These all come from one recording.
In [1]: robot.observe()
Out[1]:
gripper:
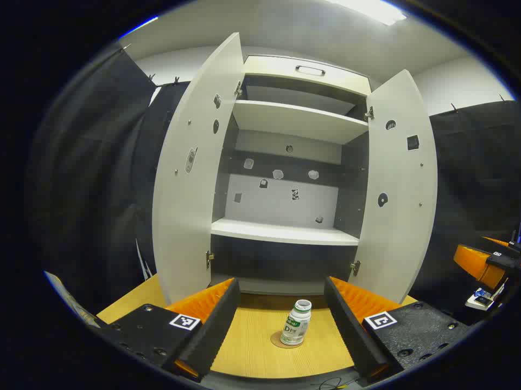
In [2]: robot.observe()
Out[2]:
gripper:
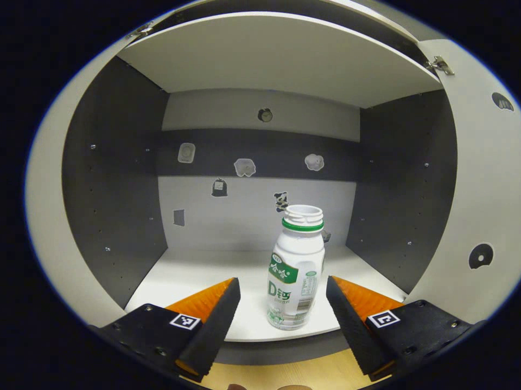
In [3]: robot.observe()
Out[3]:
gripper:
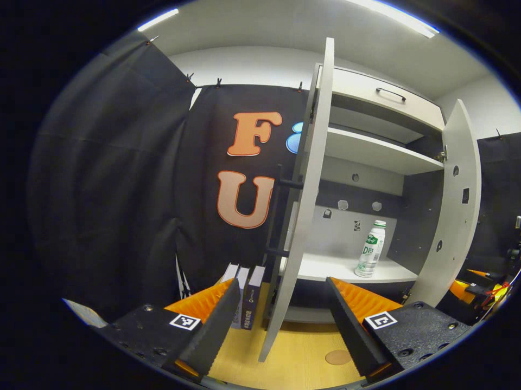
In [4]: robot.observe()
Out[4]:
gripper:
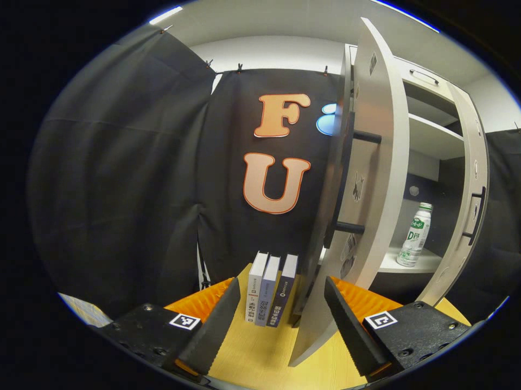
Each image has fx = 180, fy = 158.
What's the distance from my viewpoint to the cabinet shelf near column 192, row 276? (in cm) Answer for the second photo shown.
Roughly 30.1 cm.
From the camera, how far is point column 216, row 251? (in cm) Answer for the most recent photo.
Depth: 87.6 cm.
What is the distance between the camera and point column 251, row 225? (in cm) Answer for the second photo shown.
40.9 cm.
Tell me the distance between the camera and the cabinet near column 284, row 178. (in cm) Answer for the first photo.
Looks like 76.2 cm.
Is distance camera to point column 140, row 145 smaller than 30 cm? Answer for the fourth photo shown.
no
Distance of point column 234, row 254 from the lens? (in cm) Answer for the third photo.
Point column 234, row 254 sits about 87.1 cm away.
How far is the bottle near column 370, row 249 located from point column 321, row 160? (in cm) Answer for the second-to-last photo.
40.2 cm
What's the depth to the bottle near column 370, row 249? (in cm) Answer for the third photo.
Looks like 39.6 cm.
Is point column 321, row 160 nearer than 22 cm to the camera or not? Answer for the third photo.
yes
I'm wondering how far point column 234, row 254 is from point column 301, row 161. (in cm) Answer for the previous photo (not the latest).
68.9 cm
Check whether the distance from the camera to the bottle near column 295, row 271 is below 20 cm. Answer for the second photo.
yes
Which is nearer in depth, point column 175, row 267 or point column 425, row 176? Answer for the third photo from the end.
Going with point column 425, row 176.
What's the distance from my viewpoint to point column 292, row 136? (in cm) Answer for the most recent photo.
79.2 cm or so.
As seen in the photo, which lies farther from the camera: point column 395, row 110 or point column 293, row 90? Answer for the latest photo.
That's point column 293, row 90.
